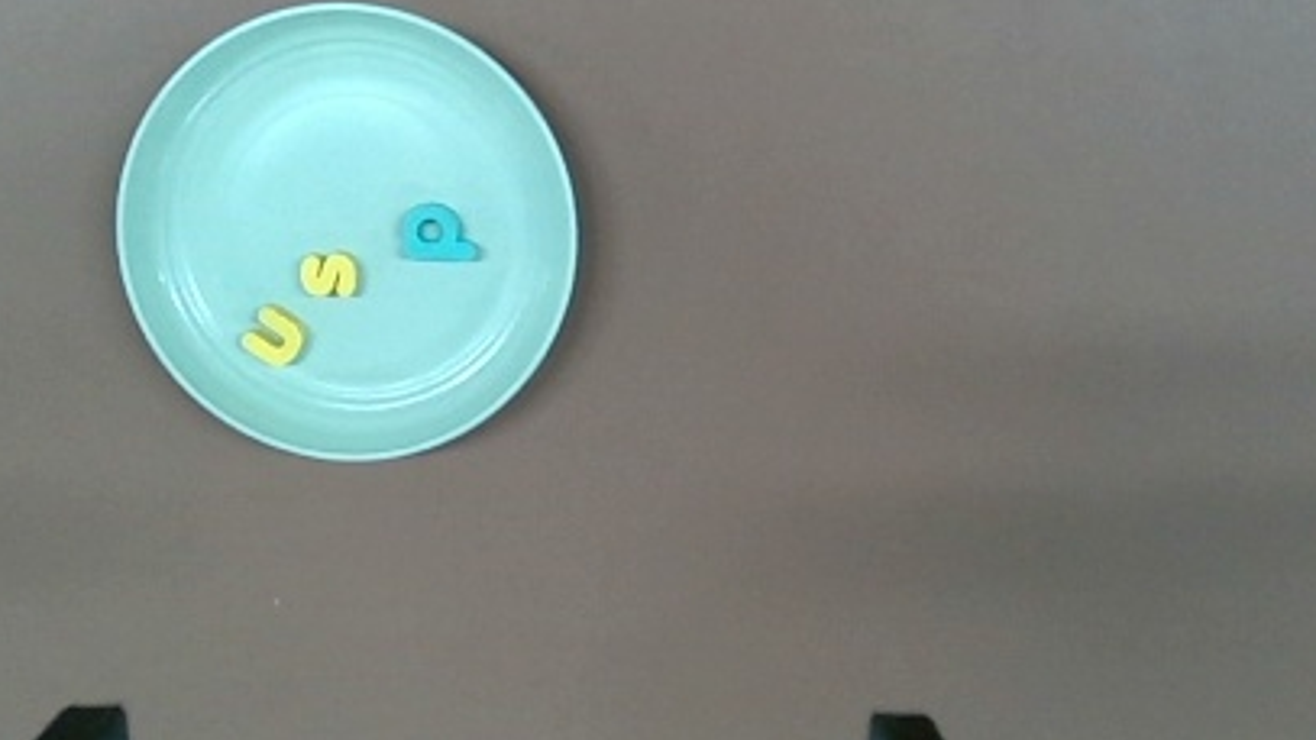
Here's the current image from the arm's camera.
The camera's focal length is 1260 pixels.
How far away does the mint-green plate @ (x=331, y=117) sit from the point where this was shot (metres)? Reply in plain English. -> The mint-green plate @ (x=331, y=117) appears at a camera distance of 0.548 meters.
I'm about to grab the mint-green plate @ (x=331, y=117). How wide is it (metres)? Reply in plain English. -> For the mint-green plate @ (x=331, y=117), the width is 0.198 meters.
